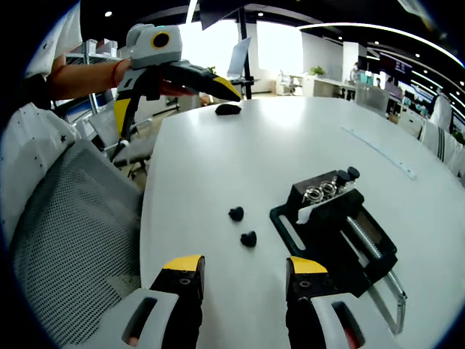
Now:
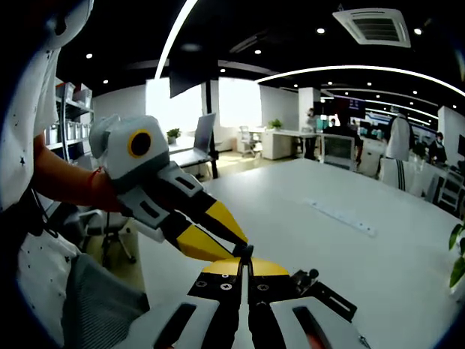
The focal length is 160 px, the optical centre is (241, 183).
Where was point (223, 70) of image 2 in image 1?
[260, 14]
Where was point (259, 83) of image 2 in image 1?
[301, 30]
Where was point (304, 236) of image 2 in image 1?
[340, 152]
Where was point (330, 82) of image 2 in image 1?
[376, 42]
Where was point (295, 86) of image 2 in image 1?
[340, 39]
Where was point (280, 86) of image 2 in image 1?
[324, 36]
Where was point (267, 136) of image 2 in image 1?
[308, 81]
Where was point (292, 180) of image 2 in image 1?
[331, 109]
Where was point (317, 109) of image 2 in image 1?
[362, 64]
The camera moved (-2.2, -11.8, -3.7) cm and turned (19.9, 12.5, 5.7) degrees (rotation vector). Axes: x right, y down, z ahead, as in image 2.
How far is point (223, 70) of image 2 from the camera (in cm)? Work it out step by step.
In image 1: (260, 14)
Lens distortion: too large to triangulate
Depth ~ 394.9 cm
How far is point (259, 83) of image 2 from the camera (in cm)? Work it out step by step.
In image 1: (301, 30)
Lens distortion: too large to triangulate
Depth ~ 489.6 cm
